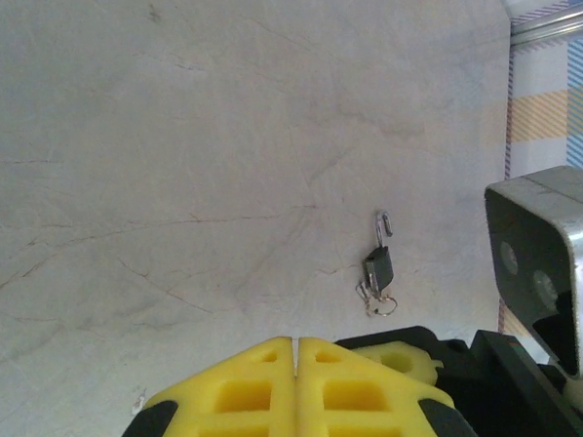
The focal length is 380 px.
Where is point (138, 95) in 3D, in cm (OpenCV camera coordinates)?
(-7.2, -5.8, 18.0)

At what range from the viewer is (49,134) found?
0.153 m

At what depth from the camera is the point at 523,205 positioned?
0.093 meters

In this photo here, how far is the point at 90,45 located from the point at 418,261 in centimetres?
34.2

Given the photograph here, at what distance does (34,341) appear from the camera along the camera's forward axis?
0.150 m

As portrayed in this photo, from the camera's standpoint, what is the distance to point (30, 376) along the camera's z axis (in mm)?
149

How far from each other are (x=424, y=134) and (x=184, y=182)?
29.7 cm

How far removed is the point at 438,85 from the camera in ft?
1.426

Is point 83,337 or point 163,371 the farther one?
point 163,371

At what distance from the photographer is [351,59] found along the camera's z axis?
30.8 centimetres

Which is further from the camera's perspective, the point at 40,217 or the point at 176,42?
the point at 176,42

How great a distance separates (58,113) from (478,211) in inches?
20.61

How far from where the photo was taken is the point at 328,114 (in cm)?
28.5

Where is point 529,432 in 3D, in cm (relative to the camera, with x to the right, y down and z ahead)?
(6.5, 5.8, 10.3)

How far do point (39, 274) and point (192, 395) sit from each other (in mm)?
120

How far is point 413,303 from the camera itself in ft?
1.272

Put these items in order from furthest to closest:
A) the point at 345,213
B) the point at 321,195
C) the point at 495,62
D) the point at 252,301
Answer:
1. the point at 495,62
2. the point at 345,213
3. the point at 321,195
4. the point at 252,301

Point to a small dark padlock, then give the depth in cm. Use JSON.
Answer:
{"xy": [377, 268], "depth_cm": 31.8}
